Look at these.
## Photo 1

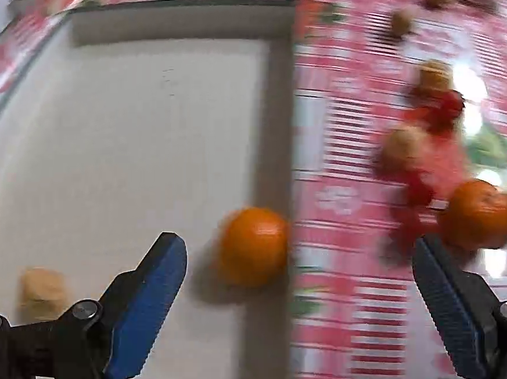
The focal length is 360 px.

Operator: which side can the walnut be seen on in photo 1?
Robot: left
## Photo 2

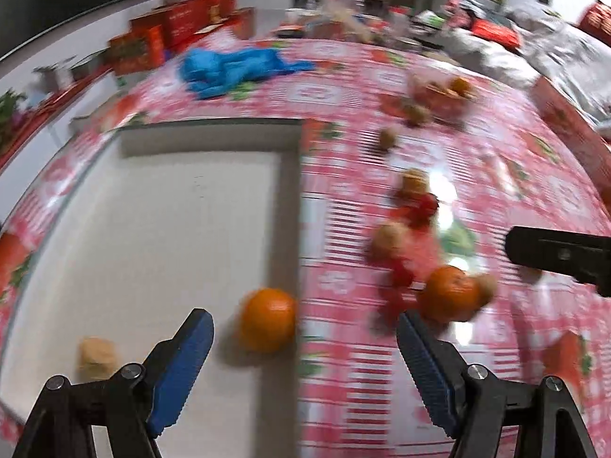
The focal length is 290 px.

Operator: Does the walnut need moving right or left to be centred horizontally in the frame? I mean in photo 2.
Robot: right
